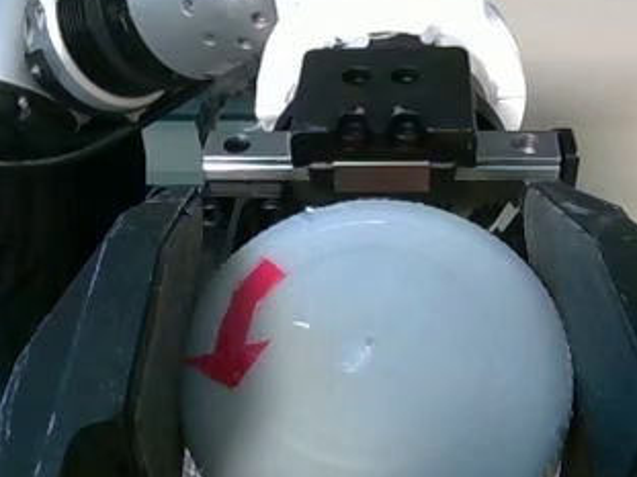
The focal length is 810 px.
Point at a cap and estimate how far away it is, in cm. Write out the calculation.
Pixel: (375, 361)
Endpoints: (187, 355), (572, 391)
Size in the image = sqrt((572 - 187)^2 + (391 - 355)^2) = 387 px
Actual size ≈ 4.9 cm
Depth = focal length * actual size / size in the image = 810 * 4.9 / 387 = 10.3 cm
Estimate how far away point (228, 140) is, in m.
0.180
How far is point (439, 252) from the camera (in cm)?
10.9
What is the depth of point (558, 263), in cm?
11.3
